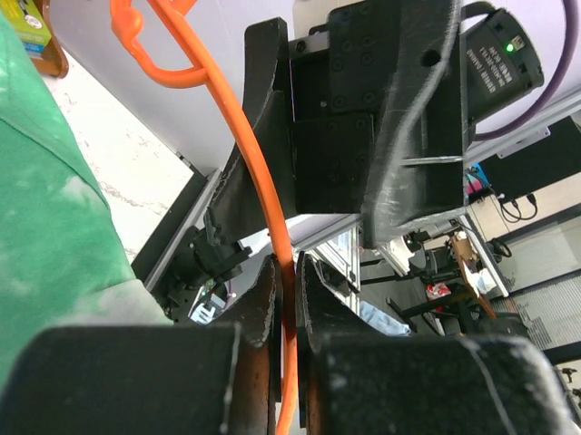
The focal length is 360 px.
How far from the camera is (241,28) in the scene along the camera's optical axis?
65.1 centimetres

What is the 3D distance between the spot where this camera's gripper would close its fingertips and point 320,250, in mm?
902

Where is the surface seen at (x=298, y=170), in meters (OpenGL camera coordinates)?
(0.001, 0.026, -0.190)

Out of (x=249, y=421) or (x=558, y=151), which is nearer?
(x=249, y=421)

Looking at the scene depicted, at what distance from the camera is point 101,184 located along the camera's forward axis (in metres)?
0.572

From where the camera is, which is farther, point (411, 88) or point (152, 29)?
point (152, 29)

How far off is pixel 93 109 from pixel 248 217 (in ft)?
2.066

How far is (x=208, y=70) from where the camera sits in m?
0.115

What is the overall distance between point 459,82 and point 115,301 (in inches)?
7.00

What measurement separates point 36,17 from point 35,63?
0.067m

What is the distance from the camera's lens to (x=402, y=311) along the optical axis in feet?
11.928

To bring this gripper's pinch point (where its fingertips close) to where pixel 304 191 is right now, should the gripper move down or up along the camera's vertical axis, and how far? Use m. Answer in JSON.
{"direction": "up", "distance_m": 0.033}

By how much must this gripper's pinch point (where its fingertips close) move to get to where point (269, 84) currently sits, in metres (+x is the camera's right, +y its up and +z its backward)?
(-0.011, 0.082, -0.017)

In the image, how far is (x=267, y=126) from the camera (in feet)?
0.519

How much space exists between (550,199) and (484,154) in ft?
14.395

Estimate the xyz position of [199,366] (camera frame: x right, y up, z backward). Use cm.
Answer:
(-0.9, -1.4, -3.3)

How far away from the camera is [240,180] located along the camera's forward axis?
0.445 ft

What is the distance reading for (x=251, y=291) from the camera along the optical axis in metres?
0.103

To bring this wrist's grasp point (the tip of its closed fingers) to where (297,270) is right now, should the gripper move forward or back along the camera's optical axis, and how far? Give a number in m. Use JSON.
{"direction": "back", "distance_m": 0.026}

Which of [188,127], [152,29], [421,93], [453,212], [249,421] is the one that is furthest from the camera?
[188,127]

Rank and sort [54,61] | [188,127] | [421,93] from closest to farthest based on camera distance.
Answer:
1. [421,93]
2. [54,61]
3. [188,127]

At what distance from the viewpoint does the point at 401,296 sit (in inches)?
150.09

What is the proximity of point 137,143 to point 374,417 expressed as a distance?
0.736 m

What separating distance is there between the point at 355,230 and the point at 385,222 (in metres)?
1.254

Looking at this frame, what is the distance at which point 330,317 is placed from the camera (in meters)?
0.084

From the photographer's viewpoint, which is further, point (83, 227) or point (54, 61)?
point (54, 61)

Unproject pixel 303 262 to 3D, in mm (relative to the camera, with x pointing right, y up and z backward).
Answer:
(3, -16, -132)
